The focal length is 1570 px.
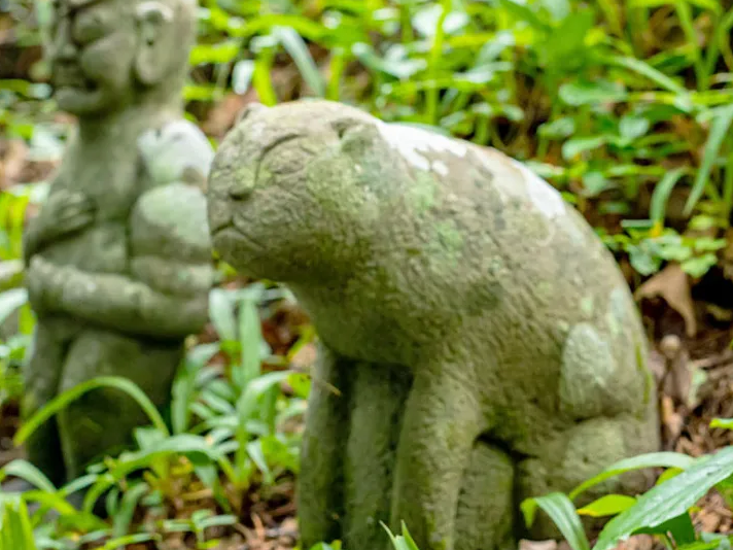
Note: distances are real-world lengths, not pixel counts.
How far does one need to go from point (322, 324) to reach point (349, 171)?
348mm

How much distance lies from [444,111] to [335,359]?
1385 millimetres

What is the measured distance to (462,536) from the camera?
3108mm

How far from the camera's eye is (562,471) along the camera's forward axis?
123 inches

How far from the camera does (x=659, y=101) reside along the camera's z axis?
4.05 m

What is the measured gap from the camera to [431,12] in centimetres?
460

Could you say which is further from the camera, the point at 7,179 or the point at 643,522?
the point at 7,179

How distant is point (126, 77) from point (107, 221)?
1.16ft

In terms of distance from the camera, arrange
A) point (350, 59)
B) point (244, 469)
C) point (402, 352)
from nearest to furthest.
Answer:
point (402, 352) → point (244, 469) → point (350, 59)

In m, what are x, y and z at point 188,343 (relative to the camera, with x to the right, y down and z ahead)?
(-0.49, 0.19, 4.33)

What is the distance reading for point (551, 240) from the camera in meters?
3.06

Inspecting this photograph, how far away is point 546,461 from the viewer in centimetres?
313

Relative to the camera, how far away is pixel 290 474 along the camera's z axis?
379 cm

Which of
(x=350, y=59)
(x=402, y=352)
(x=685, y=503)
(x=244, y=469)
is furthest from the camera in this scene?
(x=350, y=59)

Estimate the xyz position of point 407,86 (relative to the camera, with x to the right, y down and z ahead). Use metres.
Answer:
(0.11, -0.52, 4.32)

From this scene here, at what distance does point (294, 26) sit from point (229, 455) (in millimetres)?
1262

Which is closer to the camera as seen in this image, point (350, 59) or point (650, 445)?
point (650, 445)

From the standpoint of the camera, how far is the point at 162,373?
3924 millimetres

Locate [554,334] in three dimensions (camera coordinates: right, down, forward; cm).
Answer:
(37, 12, 304)

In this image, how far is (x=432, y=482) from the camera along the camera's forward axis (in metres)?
3.00

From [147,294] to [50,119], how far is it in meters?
2.30

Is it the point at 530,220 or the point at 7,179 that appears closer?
the point at 530,220

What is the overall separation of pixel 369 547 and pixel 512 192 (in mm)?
770
